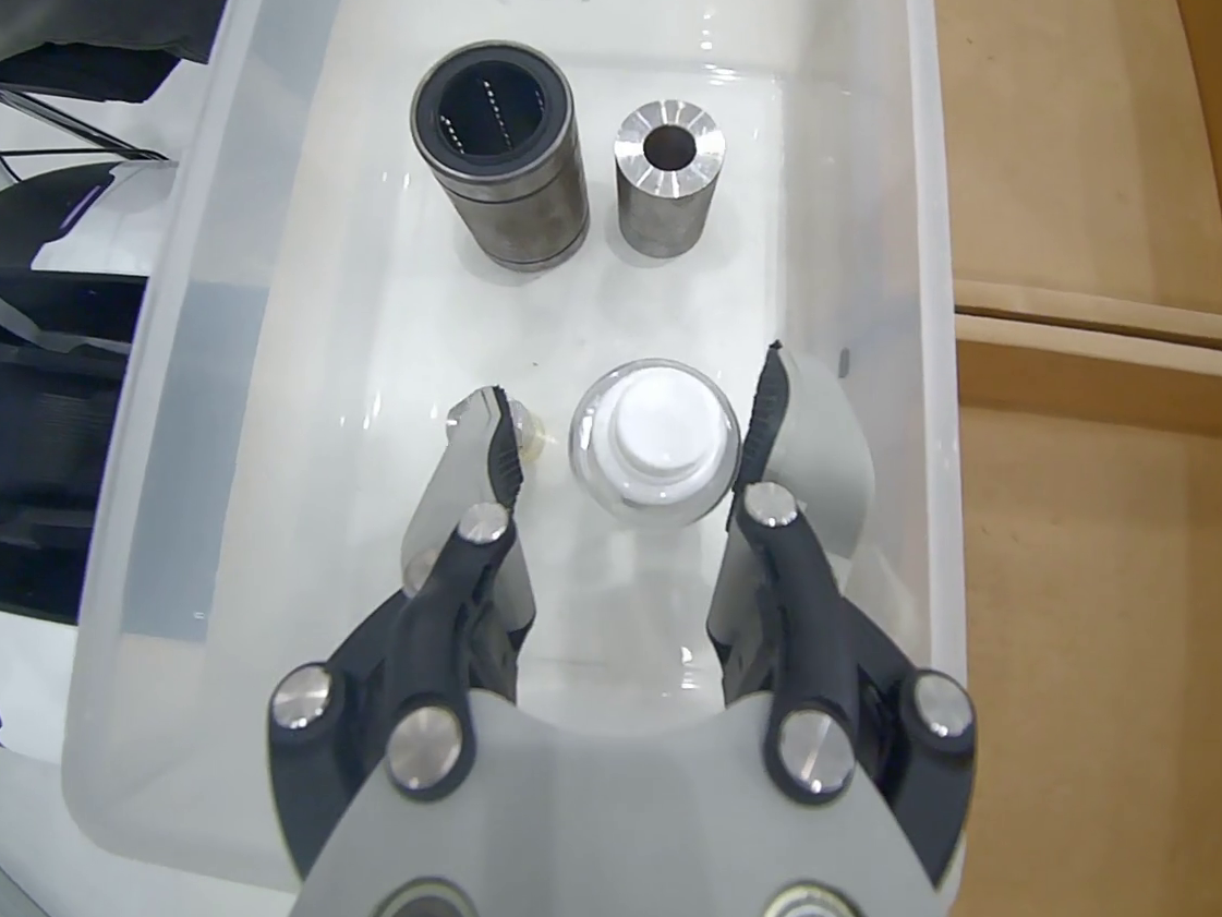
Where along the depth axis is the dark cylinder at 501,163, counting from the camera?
About 15.8 cm.
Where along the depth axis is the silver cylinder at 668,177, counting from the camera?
About 17.7 cm.
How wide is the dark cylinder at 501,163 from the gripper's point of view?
About 4.7 cm.
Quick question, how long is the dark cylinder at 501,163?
About 7.9 cm.
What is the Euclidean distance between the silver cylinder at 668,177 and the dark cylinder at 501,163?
About 5.5 cm.
